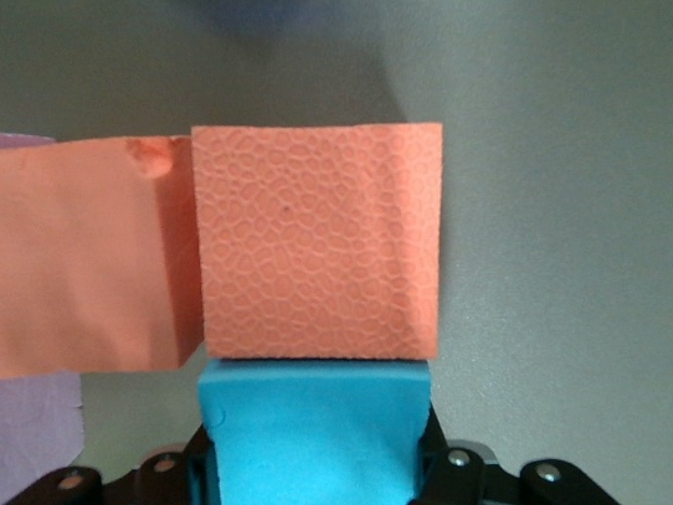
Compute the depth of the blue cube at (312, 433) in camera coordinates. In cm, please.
Depth: 12.2 centimetres.
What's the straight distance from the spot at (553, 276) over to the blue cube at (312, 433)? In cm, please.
~11.1 centimetres
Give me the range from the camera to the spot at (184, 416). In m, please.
Somewhere near 0.199 metres.
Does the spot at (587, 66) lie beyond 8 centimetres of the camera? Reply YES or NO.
YES
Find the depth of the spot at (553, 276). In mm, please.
179 millimetres or so.
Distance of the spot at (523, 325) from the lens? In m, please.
About 0.183 metres from the camera.
